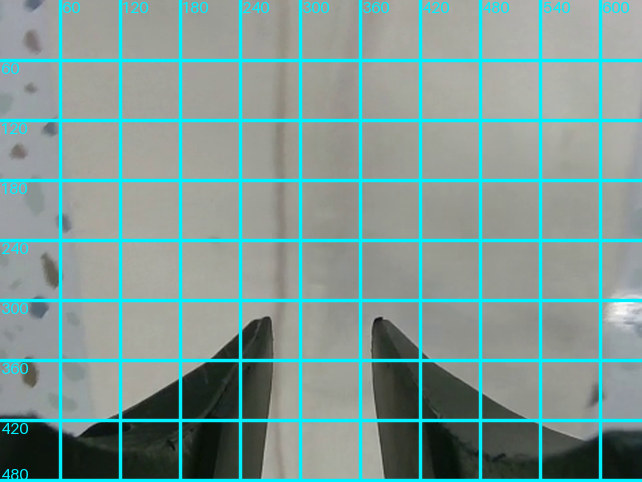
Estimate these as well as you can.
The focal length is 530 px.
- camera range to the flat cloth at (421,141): 0.21 m
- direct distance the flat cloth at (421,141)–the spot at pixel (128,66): 0.14 m
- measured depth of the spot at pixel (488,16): 0.19 m
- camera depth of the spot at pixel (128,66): 0.24 m
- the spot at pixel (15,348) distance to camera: 0.31 m
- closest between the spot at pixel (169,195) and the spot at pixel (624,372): the spot at pixel (624,372)
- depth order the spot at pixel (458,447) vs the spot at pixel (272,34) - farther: the spot at pixel (272,34)
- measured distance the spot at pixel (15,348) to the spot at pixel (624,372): 0.32 m
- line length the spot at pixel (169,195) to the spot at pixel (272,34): 0.09 m
